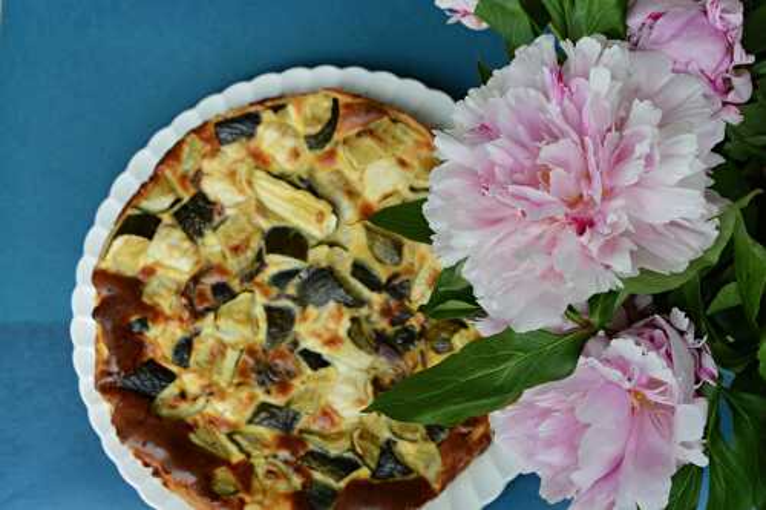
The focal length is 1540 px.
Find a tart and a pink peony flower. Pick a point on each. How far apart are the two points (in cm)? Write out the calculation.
Tart: pixel (278, 314), depth ≈ 107.6 cm
Pink peony flower: pixel (575, 179), depth ≈ 61.3 cm
Difference across the image ≈ 16.6 cm
Depth difference = 107.6 − 61.3 = 46.3 cm
Straight-line distance = √(difference across the image² + depth difference²) = √(16.6² + 46.3²) = 49.2 cm
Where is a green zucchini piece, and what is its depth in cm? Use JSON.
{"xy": [324, 290], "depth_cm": 106.8}
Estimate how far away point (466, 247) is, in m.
0.627
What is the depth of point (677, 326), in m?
0.664
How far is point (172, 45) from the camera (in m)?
1.181
